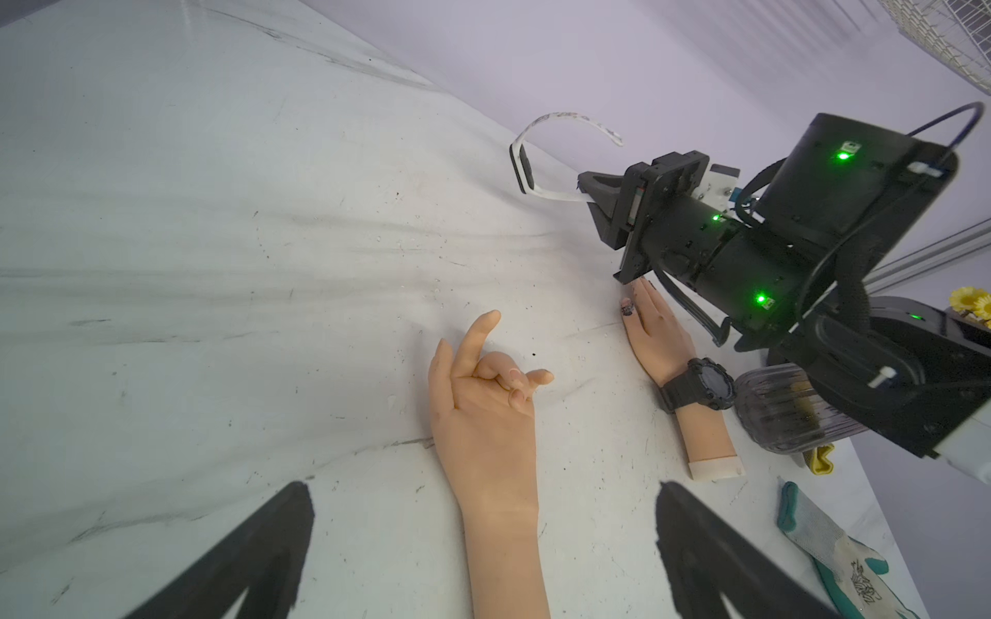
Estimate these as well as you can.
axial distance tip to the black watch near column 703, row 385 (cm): 22.1
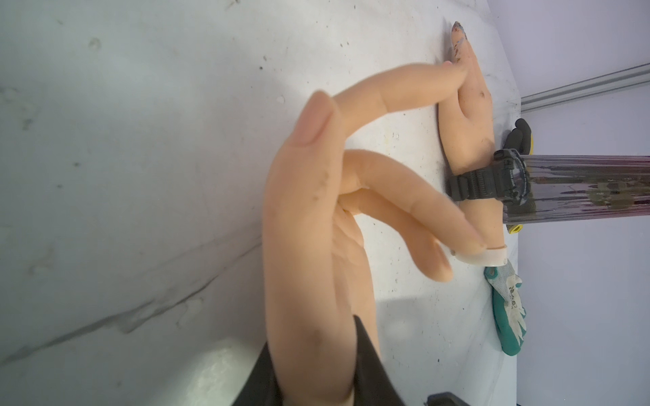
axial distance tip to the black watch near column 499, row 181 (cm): 13.9
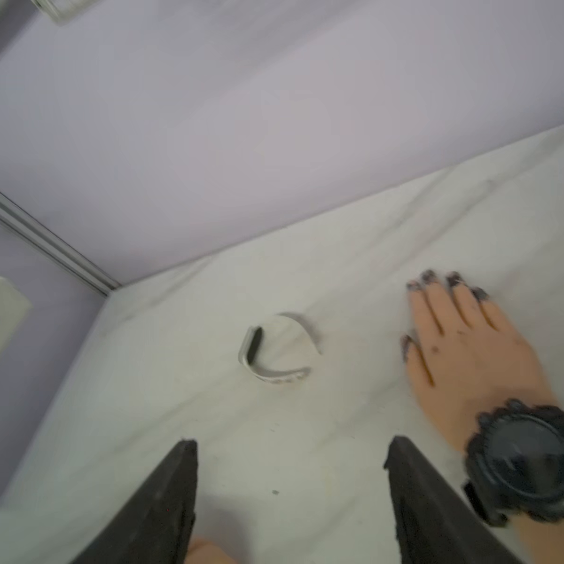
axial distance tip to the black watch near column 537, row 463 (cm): 4.3
